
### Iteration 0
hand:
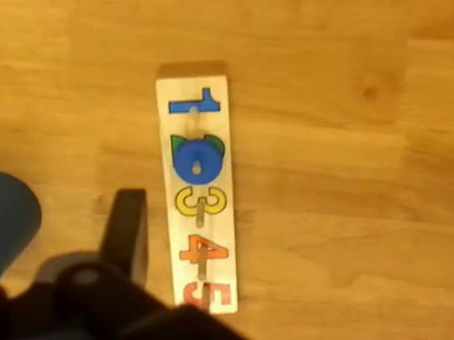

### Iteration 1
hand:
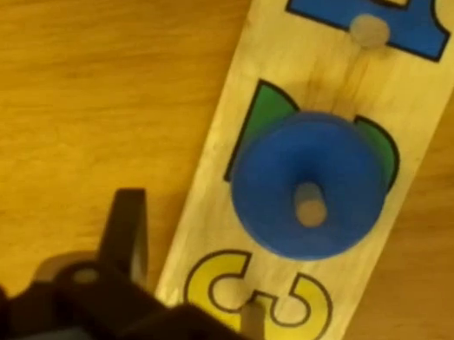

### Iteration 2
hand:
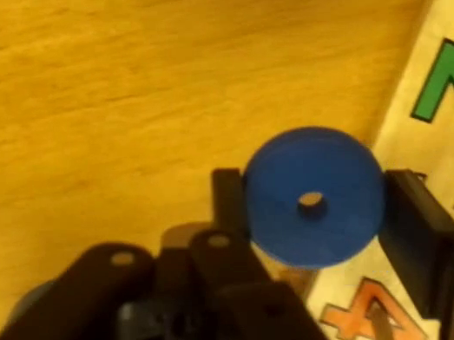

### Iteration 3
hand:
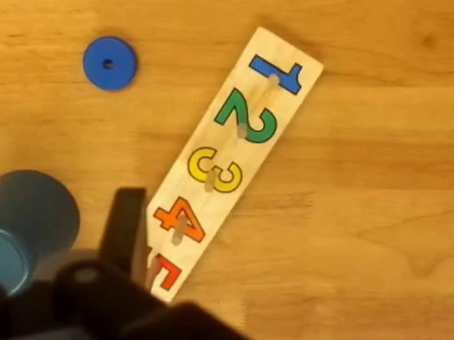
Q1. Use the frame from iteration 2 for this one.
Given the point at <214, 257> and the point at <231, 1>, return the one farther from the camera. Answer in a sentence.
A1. That's the point at <231, 1>.

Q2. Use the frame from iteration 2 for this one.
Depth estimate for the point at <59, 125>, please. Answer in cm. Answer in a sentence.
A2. The depth is 24.3 cm.

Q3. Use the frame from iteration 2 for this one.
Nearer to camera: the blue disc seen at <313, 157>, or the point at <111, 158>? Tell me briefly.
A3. Closer: the blue disc seen at <313, 157>

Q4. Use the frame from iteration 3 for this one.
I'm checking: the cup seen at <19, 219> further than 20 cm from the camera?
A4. Yes.

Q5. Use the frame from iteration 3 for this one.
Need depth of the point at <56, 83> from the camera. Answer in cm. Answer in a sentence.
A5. That's 46.4 cm.

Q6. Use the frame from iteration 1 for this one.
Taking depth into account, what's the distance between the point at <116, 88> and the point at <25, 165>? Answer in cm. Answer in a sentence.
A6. I get 3.6 cm.

